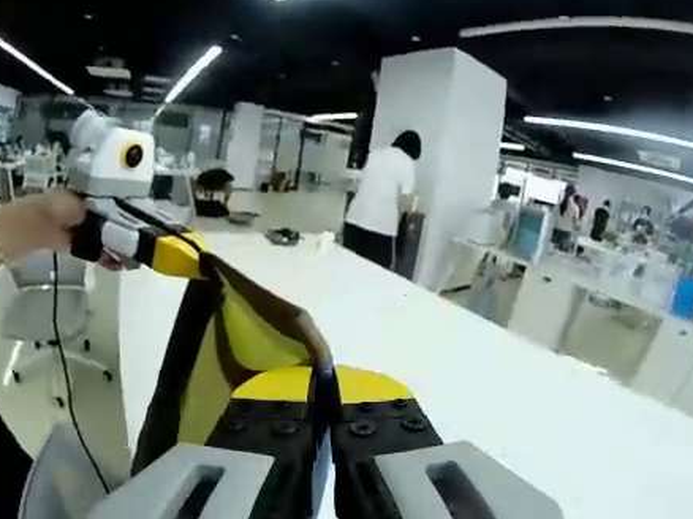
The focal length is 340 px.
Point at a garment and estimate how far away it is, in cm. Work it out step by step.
Location: (388, 174)
Edge pixels: (369, 229), (399, 151)
Size in pixels = √((399 - 369)² + (229 - 151)²) = 84 px
Actual size ≈ 59.7 cm
Depth = focal length × actual size / size in pixels = 340 × 59.7 / 84 = 241.6 cm
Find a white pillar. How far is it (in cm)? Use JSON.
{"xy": [247, 116], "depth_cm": 532.6}
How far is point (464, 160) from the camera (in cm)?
294.8
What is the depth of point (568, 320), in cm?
208.6
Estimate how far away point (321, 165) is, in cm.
557.5
